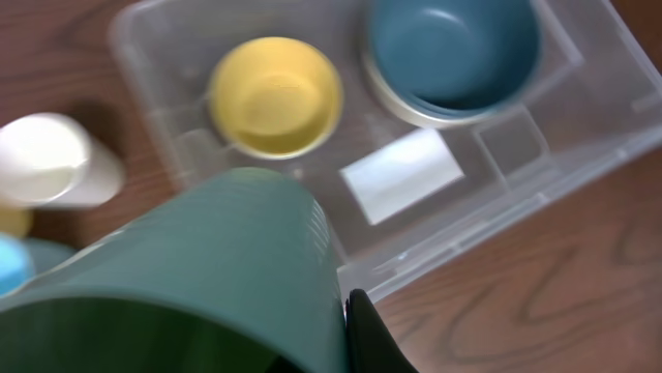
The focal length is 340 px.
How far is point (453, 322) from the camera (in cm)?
36.1
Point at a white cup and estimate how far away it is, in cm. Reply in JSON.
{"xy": [60, 170], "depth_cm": 32.8}
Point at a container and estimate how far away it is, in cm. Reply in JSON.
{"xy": [447, 184], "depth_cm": 38.6}
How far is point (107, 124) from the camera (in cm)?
36.7
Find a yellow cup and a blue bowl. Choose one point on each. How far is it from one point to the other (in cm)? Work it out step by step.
Yellow cup: pixel (276, 87), depth ≈ 37.0 cm
Blue bowl: pixel (453, 48), depth ≈ 37.3 cm
Offset in the image plane ≈ 20.2 cm
Depth offset = 37.3 - 37.0 = 0.3 cm
Distance = √(offset in the image plane² + depth offset²) = √(20.2² + 0.3²) = 20.2 cm
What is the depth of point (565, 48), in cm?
43.9
